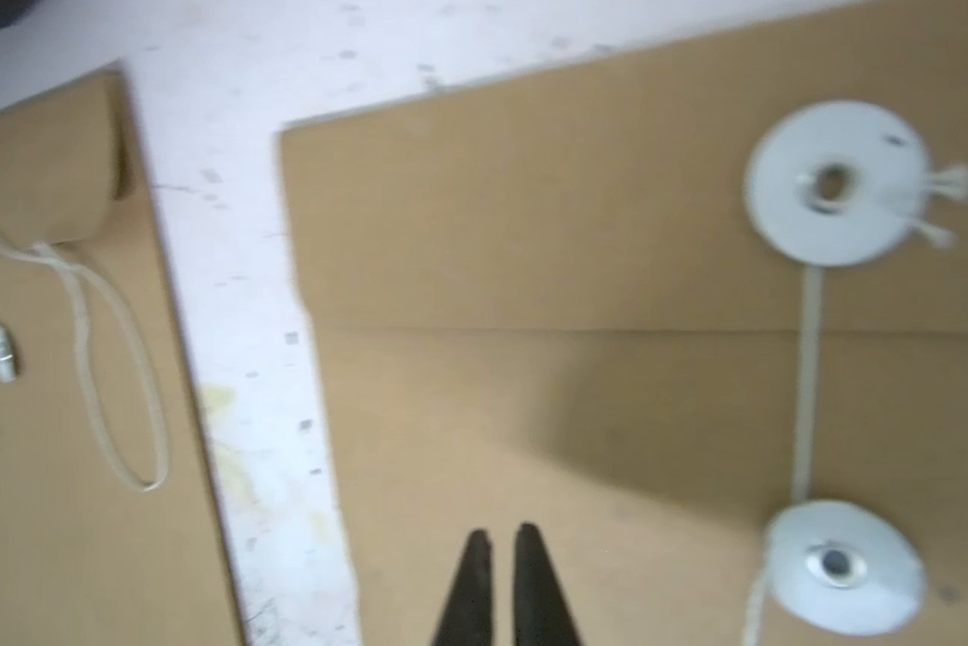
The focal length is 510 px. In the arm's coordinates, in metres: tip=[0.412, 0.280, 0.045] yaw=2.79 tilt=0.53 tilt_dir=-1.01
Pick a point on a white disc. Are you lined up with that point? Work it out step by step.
White disc: at (837, 176)
Spot straight below the gripper: (541, 492)
Offset right in the image ≈ 0.050 m
Offset up in the image ≈ 0.066 m
Image right, in the arm's axes = (cos(yaw), sin(yaw)) = (cos(2.79), sin(2.79)) = (-0.939, 0.344)
Image up, in the arm's axes = (-sin(yaw), cos(yaw)) = (-0.344, -0.939)
Move = offset right × image right + offset up × image up = 0.050 × (-0.939, 0.344) + 0.066 × (-0.344, -0.939) = (-0.070, -0.045) m
Target = tip + move = (0.412, 0.280) + (-0.070, -0.045) = (0.342, 0.235) m
Distance to move = √((-0.070)² + (-0.045)²) = 0.083 m
Lined up (within 0.02 m)? 0.083 ≥ 0.02, so no
